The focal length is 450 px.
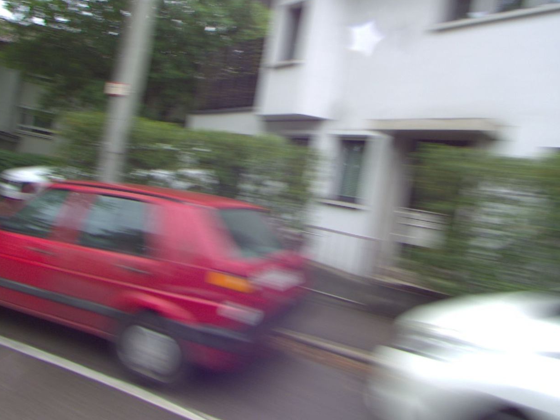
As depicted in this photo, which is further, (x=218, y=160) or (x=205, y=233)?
(x=218, y=160)

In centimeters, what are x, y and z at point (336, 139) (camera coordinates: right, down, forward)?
(122, -146, 968)

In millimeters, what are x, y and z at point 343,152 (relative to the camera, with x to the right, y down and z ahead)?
(1388, -1216, 9799)

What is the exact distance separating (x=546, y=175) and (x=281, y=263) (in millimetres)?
3320

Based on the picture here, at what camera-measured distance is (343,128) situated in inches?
376

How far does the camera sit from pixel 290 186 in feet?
21.7

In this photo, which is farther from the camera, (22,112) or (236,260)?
(22,112)

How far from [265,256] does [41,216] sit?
1.91m

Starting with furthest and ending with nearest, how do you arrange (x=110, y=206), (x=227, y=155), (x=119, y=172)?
1. (x=119, y=172)
2. (x=227, y=155)
3. (x=110, y=206)

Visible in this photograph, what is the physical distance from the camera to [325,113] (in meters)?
9.79

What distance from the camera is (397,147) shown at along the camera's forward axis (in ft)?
27.1

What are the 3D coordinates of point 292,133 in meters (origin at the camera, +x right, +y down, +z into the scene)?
(0.31, -1.74, 10.63)

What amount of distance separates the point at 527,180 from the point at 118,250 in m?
4.31

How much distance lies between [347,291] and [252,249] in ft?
12.4

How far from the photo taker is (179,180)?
7136 mm

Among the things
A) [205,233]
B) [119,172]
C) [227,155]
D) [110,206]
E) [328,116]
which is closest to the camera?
[205,233]

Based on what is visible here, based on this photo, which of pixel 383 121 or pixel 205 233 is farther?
pixel 383 121

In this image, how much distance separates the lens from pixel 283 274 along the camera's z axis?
382 centimetres

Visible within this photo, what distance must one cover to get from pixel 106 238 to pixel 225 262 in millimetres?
1317

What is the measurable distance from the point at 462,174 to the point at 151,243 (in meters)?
3.57

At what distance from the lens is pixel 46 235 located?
379cm

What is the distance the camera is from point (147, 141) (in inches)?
285

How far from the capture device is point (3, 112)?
22.6 meters
